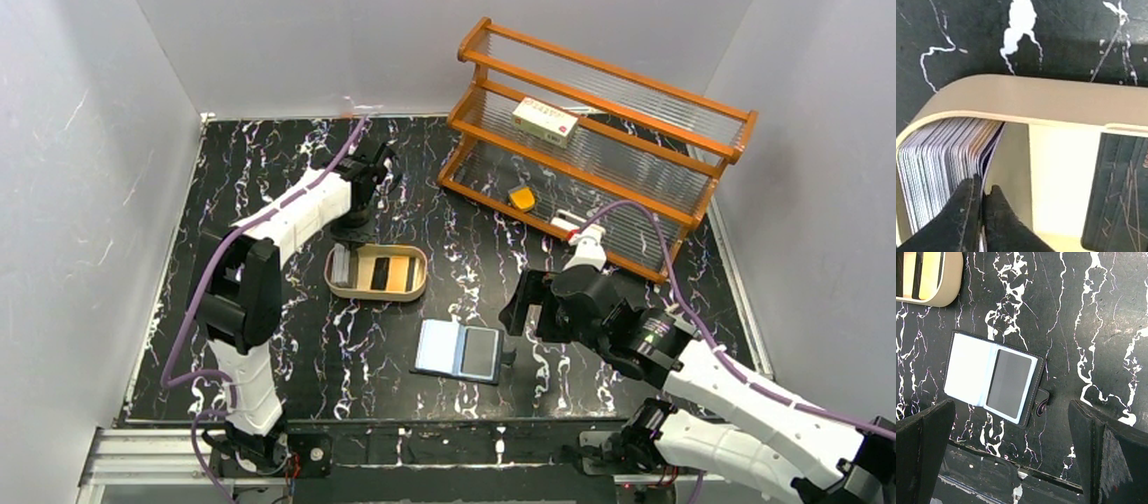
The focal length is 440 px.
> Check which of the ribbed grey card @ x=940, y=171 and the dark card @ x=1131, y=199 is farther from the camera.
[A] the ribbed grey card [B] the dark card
[B] the dark card
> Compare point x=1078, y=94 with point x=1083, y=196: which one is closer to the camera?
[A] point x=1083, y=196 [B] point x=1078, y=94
[B] point x=1078, y=94
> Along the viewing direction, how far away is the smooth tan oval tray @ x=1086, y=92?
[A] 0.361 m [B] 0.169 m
[B] 0.169 m
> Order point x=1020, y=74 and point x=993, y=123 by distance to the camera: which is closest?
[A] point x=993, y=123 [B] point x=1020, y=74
[A] point x=993, y=123
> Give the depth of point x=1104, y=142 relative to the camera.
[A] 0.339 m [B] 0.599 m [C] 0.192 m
[C] 0.192 m
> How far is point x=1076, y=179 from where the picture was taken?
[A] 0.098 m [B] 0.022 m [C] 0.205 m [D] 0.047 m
[C] 0.205 m
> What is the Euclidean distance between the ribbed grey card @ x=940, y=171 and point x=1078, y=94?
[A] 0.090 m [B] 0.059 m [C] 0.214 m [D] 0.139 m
[B] 0.059 m
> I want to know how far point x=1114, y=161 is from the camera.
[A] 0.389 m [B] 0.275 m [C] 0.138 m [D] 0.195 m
[D] 0.195 m
